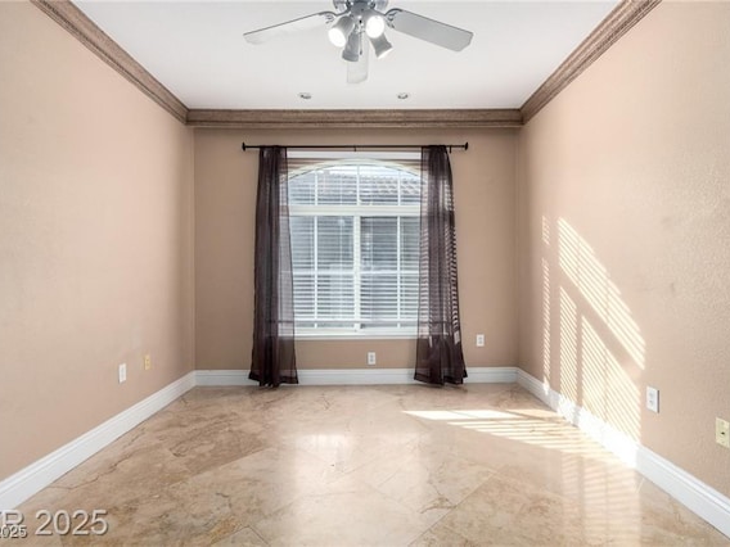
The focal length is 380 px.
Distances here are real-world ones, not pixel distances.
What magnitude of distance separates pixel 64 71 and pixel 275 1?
127 cm

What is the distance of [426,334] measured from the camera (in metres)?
3.67

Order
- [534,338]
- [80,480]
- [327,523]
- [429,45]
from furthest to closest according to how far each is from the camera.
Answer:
[534,338] > [429,45] > [80,480] > [327,523]

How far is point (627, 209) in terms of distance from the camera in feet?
7.37

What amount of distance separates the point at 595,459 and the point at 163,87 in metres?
4.09

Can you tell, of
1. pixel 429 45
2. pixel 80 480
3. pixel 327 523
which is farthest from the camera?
pixel 429 45

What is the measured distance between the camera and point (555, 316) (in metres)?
3.07

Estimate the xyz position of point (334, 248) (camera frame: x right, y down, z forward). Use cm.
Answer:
(-30, -25, 381)

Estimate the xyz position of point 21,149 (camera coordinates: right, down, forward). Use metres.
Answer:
(-1.71, -0.62, 1.90)

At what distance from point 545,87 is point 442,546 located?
127 inches

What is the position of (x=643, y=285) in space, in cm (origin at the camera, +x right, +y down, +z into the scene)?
(154, 7, 212)

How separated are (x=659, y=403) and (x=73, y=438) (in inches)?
129

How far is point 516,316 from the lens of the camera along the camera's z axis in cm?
377

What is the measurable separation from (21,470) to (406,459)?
1996 millimetres

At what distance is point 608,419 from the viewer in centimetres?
242

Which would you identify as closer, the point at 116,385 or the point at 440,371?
the point at 116,385

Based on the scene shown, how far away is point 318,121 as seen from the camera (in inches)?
142

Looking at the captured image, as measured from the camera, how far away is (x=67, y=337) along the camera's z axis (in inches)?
86.6

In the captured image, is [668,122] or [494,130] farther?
[494,130]

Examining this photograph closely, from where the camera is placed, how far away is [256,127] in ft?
12.0

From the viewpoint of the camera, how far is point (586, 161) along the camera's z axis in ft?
8.68

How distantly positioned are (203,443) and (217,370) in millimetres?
1267
